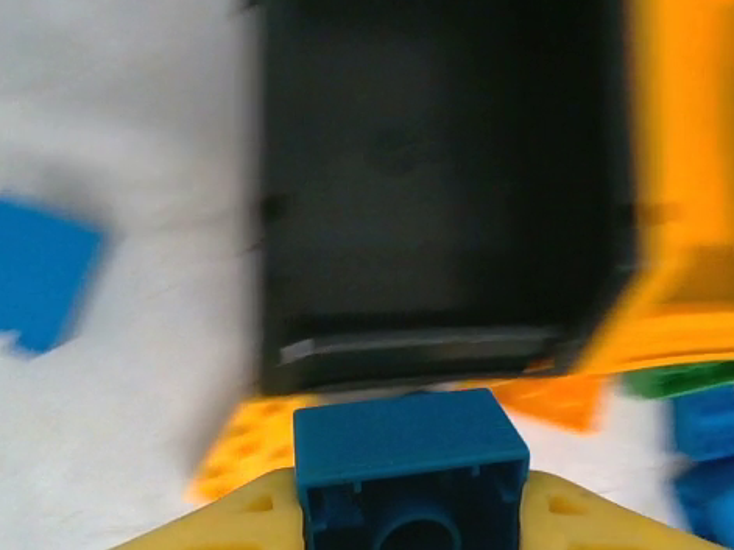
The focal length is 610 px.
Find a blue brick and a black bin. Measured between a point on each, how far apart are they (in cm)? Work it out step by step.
Blue brick: pixel (410, 513), depth: about 7.9 cm
Black bin: pixel (434, 170), depth: about 25.1 cm
Difference in the image plane: about 7.6 cm
Depth difference = 25.1 - 7.9 = 17.2 cm
Straight-line distance = sqrt(difference in the image plane^2 + depth difference^2) = sqrt(7.6^2 + 17.2^2) = 18.8 cm
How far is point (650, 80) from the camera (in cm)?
19.2
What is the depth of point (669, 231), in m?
0.192
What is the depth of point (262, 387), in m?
0.197
